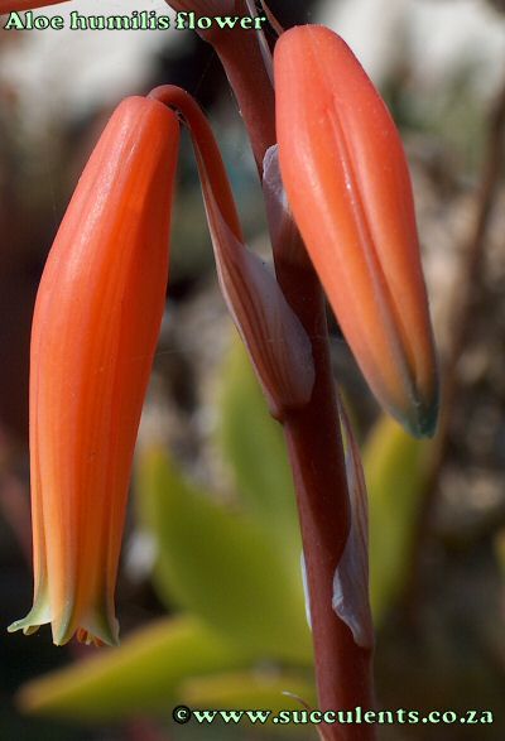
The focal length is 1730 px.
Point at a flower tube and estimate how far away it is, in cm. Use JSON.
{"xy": [97, 366], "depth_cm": 11.6}
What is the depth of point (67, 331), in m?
0.115
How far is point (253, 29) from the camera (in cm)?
11.7
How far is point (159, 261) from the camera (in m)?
0.117
